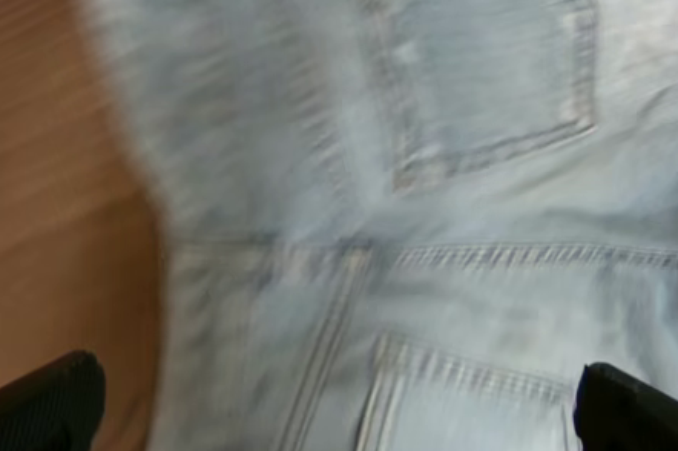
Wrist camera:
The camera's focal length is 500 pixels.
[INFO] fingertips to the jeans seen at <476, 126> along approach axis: 17.5 centimeters
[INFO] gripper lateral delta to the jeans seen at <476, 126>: right by 6.8 centimeters
